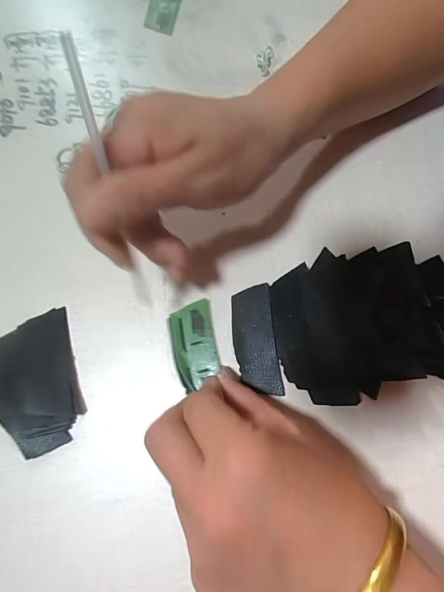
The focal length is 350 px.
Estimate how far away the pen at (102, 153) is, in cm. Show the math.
Edge pixels: (63, 31), (145, 304)
Actual span parallel to the image plane ≈ 13.3 cm
Span in the image = √((145 - 63)² + (304 - 31)²) = 285 px
Depth = focal length · actual span / span in the image = 350 · 13.3 / 285 = 16.3 cm
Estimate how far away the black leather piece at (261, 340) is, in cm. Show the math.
Edge pixels: (252, 286), (269, 395)
Actual span parallel to the image plane ≈ 7.2 cm
Span in the image = √((269 - 252)² + (395 - 286)²) = 110 px
Depth = focal length · actual span / span in the image = 350 · 7.2 / 110 = 22.9 cm
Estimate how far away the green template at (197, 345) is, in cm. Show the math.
Edge pixels: (186, 305), (201, 387)
Actual span parallel to the image plane ≈ 5.4 cm
Span in the image = √((201 - 186)² + (387 - 305)²) = 83 px
Depth = focal length · actual span / span in the image = 350 · 5.4 / 83 = 22.8 cm
